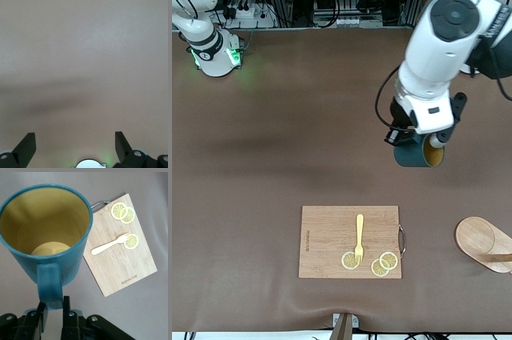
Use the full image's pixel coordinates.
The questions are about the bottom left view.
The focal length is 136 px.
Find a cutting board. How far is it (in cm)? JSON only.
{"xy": [126, 266], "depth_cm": 53.7}
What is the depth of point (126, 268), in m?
0.54
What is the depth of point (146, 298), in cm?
59.3
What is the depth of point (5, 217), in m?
0.11
